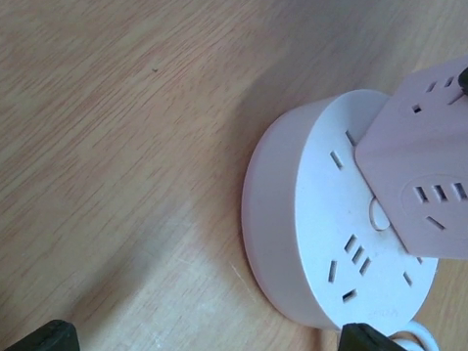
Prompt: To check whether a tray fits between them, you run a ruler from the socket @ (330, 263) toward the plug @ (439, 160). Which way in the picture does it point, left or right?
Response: right

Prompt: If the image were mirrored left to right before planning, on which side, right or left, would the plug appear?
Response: left

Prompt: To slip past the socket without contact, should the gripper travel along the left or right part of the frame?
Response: left

